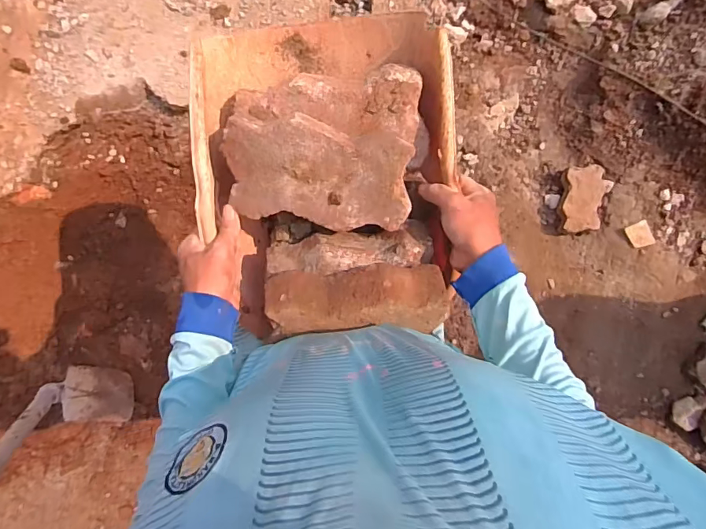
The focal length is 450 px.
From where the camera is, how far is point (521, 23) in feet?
4.879

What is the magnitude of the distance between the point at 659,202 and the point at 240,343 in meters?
1.426

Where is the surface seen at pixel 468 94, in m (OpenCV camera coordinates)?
(0.380, -0.557, 1.495)

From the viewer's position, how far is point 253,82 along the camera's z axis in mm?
576

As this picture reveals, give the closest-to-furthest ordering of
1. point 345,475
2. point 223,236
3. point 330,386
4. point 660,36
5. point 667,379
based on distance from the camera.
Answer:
1. point 345,475
2. point 330,386
3. point 223,236
4. point 660,36
5. point 667,379

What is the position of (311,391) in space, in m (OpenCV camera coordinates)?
(-0.029, 0.088, 0.311)

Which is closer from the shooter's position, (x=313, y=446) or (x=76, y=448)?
(x=313, y=446)

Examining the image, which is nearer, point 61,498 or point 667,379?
point 61,498

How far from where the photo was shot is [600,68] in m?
1.394

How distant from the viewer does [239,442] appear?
0.271 m

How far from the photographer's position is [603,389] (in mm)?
1494

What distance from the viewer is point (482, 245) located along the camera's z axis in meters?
0.487

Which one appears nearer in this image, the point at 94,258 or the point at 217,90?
the point at 217,90

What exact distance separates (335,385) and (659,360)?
1.572 meters

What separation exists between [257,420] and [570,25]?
161.9cm

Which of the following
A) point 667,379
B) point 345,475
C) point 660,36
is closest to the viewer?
point 345,475

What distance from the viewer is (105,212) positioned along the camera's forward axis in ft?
4.354

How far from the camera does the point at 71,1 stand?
1166 millimetres

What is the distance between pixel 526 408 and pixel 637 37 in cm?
152.0

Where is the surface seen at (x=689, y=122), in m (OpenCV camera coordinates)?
(0.984, -0.415, 1.336)

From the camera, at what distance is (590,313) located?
4.833 ft

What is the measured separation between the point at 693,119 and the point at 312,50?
4.250ft

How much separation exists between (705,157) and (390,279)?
4.420 feet
